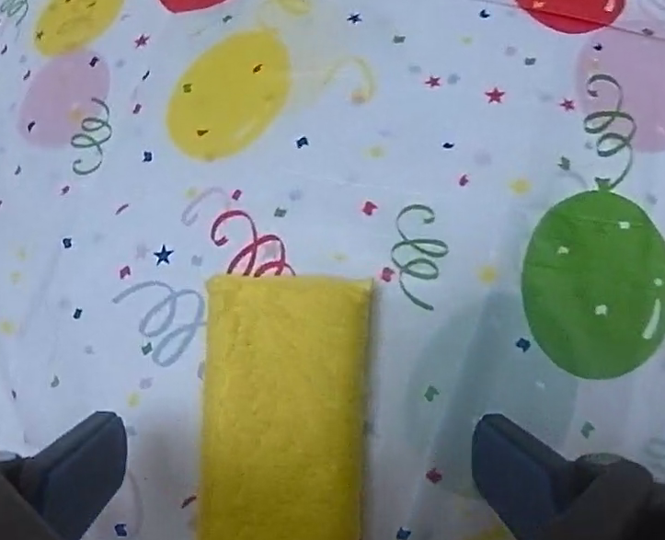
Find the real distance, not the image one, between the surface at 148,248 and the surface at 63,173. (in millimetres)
44 mm.
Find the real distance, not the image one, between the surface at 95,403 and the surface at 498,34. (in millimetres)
159 mm.
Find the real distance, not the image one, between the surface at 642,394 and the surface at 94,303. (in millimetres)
149 mm.
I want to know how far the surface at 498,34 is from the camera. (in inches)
7.7 in.
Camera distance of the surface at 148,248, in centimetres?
19.0 cm.
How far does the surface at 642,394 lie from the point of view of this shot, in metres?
0.156 m.
